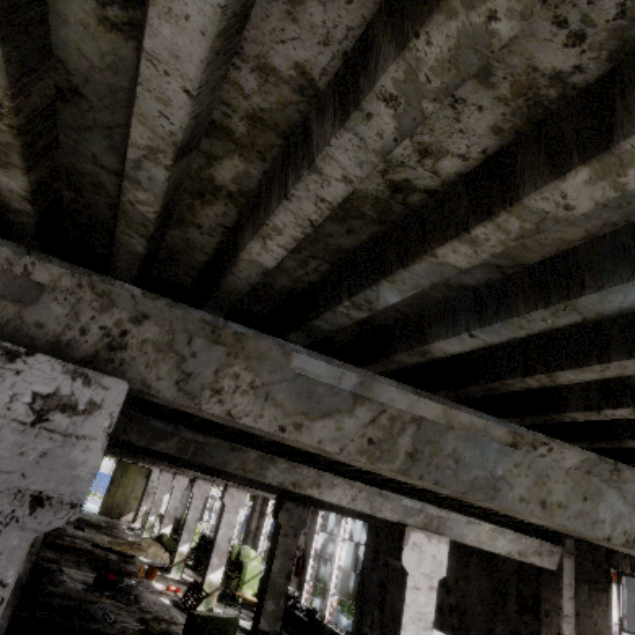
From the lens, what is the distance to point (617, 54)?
3.68 feet

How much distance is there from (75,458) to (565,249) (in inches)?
80.2

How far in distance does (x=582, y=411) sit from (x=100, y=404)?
98.4 inches

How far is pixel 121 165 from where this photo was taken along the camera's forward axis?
1989mm

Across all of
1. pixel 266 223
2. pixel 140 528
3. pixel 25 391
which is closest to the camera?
pixel 266 223

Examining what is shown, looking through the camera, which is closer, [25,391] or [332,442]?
[25,391]

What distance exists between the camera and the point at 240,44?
128 cm

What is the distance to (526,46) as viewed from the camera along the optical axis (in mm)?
1141

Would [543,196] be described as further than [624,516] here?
No

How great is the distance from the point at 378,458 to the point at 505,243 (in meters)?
1.53

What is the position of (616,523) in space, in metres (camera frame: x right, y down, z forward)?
(1.66, 1.12, 3.30)

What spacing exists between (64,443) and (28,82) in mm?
1410

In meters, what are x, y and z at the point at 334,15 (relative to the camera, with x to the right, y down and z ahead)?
(0.04, -0.72, 1.15)

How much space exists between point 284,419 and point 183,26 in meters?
1.95

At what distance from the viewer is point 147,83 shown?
126 cm

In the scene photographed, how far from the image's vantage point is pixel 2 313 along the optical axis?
221cm

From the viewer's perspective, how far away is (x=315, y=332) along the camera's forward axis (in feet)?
9.48

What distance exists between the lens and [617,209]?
5.33ft

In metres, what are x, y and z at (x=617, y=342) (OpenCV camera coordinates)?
(1.23, 0.08, 2.30)

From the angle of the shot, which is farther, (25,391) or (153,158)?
(25,391)

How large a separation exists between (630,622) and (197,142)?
77.5 ft

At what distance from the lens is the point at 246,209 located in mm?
2077

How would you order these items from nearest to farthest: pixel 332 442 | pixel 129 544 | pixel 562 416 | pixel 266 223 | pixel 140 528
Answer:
pixel 266 223 < pixel 332 442 < pixel 562 416 < pixel 129 544 < pixel 140 528
